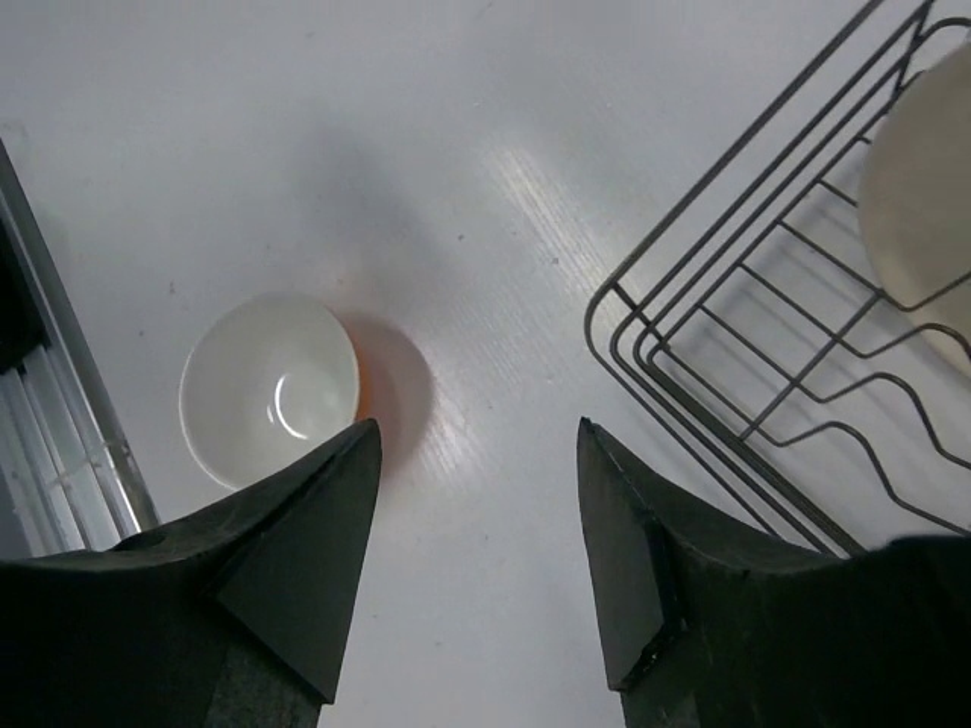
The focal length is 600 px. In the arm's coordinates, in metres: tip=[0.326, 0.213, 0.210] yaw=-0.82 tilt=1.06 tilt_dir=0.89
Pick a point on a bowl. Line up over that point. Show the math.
Bowl: pixel (270, 378)
Going straight down, the gripper lands at: (582, 451)
Offset right in the picture ≈ -0.208 m
Offset up in the picture ≈ 0.051 m
Picture right, in the arm's axes = (cos(yaw), sin(yaw)) = (cos(-0.82), sin(-0.82)) = (0.682, -0.731)
Picture up, in the arm's axes = (-sin(yaw), cos(yaw)) = (0.731, 0.682)
Move = offset right × picture right + offset up × picture up = -0.208 × (0.682, -0.731) + 0.051 × (0.731, 0.682) = (-0.105, 0.187) m
Goal = tip + move = (0.326, 0.213) + (-0.105, 0.187) = (0.221, 0.400) m
Length of the move = √((-0.105)² + 0.187²) = 0.214 m
Lined up to begin with (within 0.02 m)? 0.214 ≥ 0.02, so no
